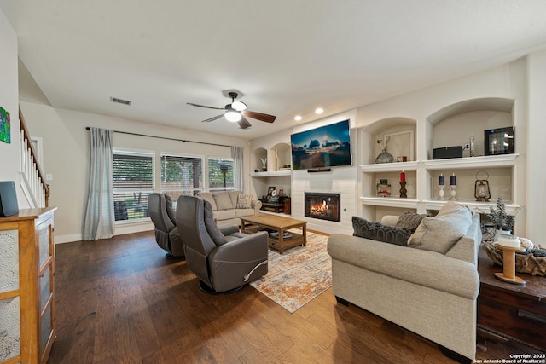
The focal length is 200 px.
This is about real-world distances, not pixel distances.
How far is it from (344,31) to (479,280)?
233 centimetres

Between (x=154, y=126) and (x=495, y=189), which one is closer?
(x=495, y=189)

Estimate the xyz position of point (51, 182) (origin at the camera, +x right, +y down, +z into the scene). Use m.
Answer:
(-4.41, 0.02, 4.06)

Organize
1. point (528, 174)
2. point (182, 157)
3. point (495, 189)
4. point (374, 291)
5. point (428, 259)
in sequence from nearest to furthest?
1. point (428, 259)
2. point (374, 291)
3. point (528, 174)
4. point (495, 189)
5. point (182, 157)

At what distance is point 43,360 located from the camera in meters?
1.28

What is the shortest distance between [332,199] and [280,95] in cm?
257

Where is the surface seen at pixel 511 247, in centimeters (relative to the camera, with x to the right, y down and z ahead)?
(159, 44, 136)

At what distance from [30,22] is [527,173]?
222 inches

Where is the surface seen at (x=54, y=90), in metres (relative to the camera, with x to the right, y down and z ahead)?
(-3.53, -1.47, 3.28)

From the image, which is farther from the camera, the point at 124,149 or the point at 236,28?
the point at 124,149

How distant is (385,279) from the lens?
1.64 meters

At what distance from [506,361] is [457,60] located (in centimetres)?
309

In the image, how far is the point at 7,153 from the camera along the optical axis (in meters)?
1.71

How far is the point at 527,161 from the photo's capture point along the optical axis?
255 centimetres

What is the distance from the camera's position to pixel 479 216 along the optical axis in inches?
110

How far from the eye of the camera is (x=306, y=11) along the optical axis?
1.79 meters

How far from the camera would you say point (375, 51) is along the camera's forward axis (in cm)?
236

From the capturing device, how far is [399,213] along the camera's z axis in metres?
4.22

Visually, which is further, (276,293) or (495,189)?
(495,189)

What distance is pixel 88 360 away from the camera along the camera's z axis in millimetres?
1421

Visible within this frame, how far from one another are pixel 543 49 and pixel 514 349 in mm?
3276

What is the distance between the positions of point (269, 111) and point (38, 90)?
3.96m

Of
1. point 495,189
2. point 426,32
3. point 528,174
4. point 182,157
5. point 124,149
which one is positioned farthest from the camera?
point 182,157
